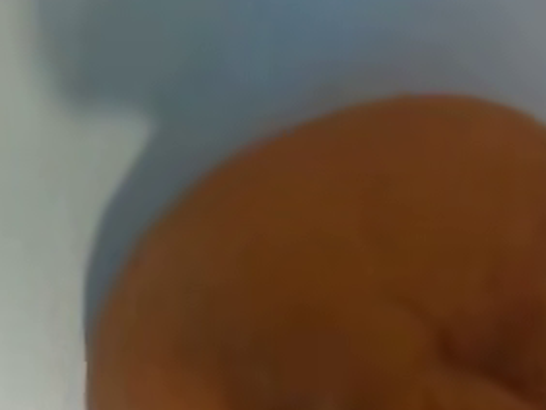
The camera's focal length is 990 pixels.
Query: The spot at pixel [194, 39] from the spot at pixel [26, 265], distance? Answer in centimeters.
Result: 5.5 cm.
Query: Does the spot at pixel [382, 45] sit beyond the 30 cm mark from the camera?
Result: No.
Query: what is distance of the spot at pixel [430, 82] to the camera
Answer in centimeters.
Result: 19.8 cm.
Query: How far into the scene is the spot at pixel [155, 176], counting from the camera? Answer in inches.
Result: 7.5 in.
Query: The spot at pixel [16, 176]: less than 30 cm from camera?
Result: Yes.
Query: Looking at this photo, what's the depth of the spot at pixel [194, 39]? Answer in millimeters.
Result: 189 mm.
